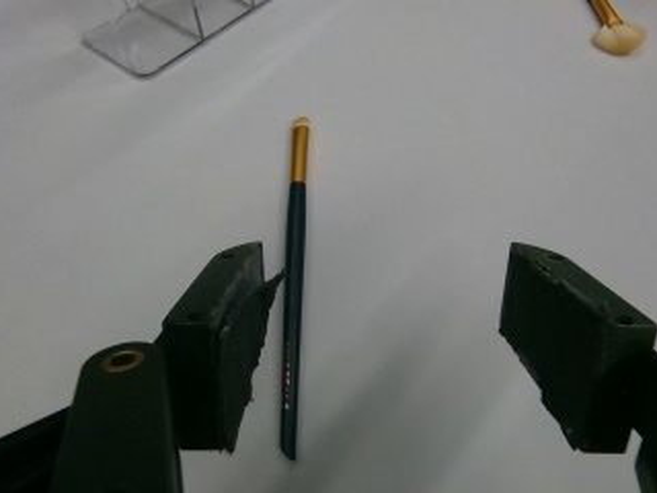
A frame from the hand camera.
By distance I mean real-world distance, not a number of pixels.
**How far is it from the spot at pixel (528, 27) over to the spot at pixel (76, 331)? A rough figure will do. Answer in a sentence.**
distance from the spot at pixel (528, 27) to the spot at pixel (76, 331) is roughly 29 cm

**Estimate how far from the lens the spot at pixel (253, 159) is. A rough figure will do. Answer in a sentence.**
The spot at pixel (253, 159) is at a depth of 21 cm.

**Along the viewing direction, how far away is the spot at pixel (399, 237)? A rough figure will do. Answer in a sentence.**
The spot at pixel (399, 237) lies at roughly 19 cm from the camera.

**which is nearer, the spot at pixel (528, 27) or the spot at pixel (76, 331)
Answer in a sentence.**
Between the spot at pixel (528, 27) and the spot at pixel (76, 331), the one more in the foreground is the spot at pixel (76, 331).

